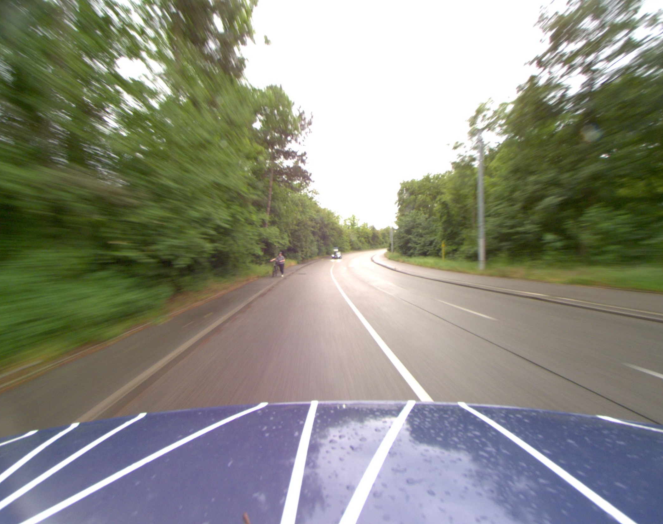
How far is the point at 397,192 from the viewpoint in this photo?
190 ft

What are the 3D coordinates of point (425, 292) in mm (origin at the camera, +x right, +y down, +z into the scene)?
(3843, 1252, 12157)

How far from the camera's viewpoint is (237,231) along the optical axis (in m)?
11.7

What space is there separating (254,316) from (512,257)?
17240 millimetres

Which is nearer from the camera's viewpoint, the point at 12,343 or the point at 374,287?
the point at 12,343

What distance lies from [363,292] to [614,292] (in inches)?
325

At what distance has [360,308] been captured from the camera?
8.75m

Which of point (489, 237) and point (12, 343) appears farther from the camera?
point (489, 237)

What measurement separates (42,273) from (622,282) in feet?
51.2

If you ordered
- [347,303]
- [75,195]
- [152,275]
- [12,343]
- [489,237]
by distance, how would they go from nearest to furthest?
[12,343] < [75,195] < [152,275] < [347,303] < [489,237]

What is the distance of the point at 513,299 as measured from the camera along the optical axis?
10078 mm

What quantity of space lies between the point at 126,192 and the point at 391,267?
25485 millimetres

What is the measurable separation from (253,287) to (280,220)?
14.8 m

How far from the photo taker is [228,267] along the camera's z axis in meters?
14.5

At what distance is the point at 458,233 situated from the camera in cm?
3317

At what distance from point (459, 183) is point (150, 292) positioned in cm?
2575

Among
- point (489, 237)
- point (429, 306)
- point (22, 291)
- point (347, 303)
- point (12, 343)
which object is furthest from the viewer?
point (489, 237)

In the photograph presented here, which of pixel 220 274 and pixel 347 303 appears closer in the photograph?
pixel 347 303

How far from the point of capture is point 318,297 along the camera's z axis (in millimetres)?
11311

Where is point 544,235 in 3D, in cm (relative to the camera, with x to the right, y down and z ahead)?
(1189, -147, 1679)

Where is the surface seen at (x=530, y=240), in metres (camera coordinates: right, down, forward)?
(11.62, -1.25, 17.52)

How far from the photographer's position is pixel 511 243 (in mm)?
18251

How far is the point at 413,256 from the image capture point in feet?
116
